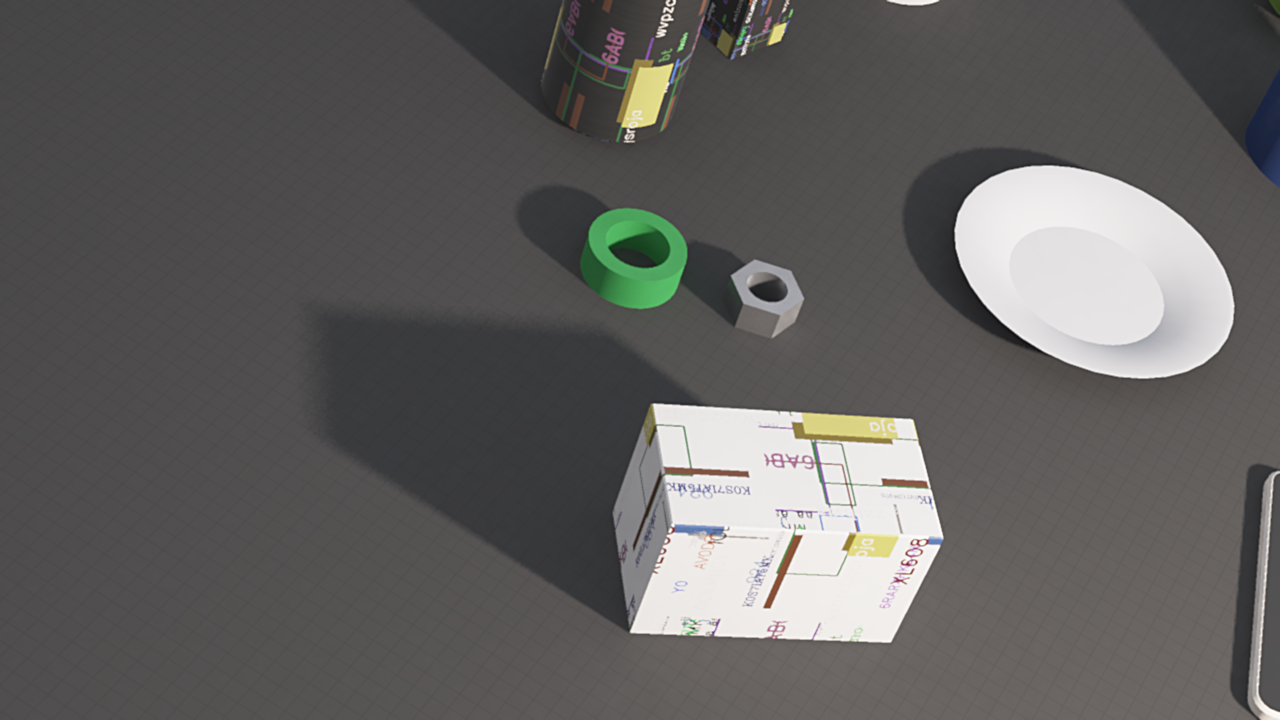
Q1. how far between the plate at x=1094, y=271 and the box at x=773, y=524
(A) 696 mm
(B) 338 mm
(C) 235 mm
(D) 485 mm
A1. B

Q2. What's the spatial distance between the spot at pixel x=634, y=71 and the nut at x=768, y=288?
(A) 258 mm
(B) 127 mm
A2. B

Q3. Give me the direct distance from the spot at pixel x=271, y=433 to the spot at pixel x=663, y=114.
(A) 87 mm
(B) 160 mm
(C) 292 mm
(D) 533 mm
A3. C

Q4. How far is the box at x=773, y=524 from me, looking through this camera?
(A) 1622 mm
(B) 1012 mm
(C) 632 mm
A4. B

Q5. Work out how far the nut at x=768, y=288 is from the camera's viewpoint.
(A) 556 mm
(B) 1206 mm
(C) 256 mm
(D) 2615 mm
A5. B

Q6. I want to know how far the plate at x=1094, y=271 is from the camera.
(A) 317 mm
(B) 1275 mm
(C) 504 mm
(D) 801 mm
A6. B

